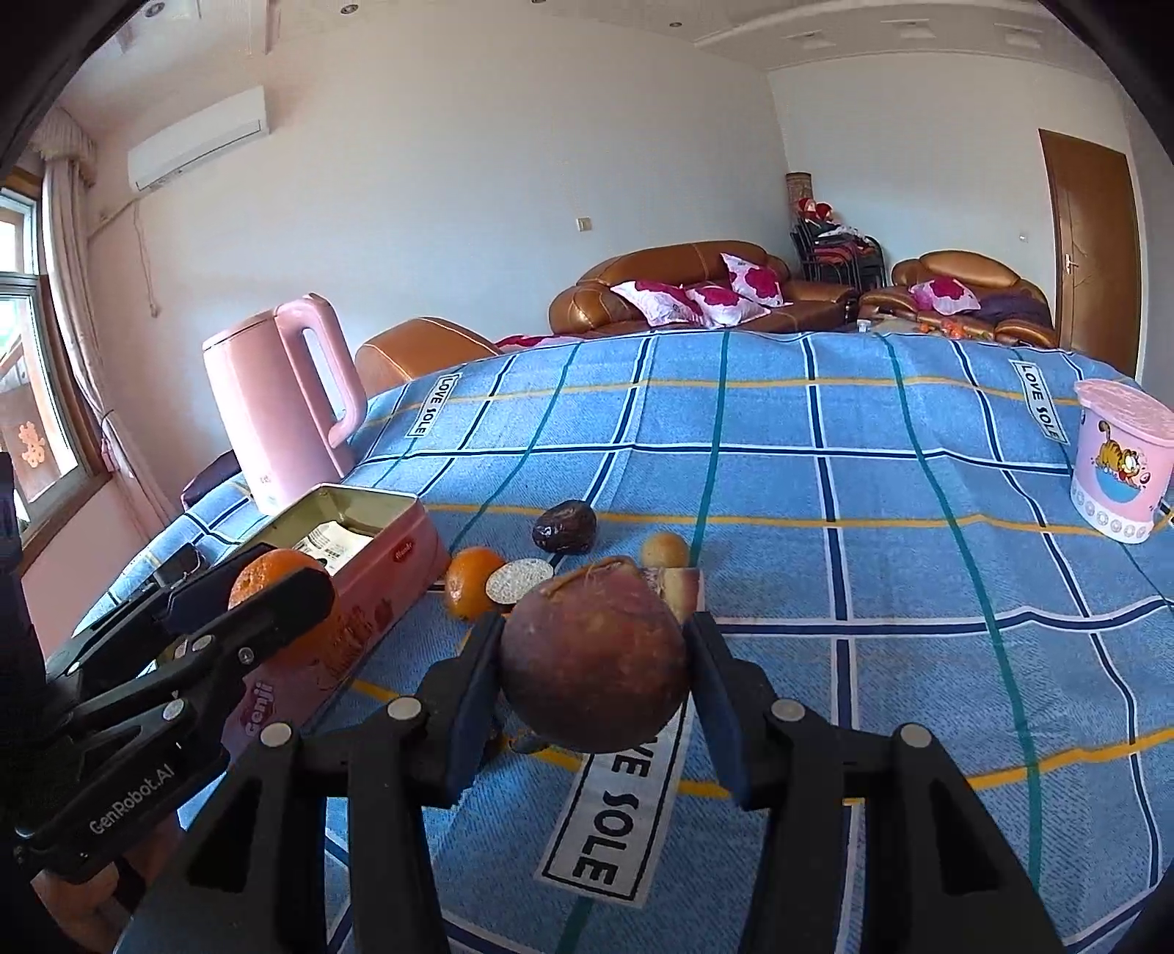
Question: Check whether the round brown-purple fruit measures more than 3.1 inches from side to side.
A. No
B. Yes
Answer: A

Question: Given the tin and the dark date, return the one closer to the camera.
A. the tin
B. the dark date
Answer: A

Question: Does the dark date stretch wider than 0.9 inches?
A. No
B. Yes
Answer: B

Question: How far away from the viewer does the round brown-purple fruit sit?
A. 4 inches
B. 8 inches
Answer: A

